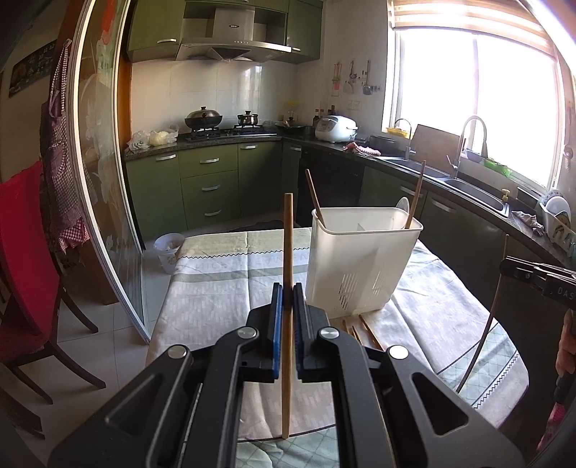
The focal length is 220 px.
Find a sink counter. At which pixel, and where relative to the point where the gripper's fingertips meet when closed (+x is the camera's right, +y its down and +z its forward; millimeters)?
[450,176], offset (988, -394, 902)

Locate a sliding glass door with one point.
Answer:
[104, 180]

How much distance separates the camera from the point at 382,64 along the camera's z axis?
4.121 feet

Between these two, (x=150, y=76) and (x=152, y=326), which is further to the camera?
(x=150, y=76)

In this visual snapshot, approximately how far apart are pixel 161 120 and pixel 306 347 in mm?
2165

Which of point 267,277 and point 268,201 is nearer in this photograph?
point 267,277

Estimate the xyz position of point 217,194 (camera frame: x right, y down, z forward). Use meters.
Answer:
(-0.555, -0.329, 1.705)

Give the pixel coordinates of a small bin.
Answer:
(169, 247)

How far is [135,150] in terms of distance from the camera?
4.274 ft

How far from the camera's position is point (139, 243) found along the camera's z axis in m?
1.523

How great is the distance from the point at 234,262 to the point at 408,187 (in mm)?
897

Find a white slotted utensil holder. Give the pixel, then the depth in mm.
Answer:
(363, 260), 255 mm

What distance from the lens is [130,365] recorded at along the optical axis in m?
0.751

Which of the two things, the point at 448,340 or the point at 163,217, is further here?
the point at 163,217

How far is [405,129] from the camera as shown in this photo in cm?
140.1

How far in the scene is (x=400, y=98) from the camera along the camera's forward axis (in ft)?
4.495

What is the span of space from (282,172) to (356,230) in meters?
1.679

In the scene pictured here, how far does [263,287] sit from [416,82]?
72.60 inches

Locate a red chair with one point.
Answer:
(26, 252)

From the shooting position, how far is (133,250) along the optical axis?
1226 mm

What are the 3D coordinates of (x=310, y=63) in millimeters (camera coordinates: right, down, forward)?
(251, -1805, 1798)

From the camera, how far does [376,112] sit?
1496mm
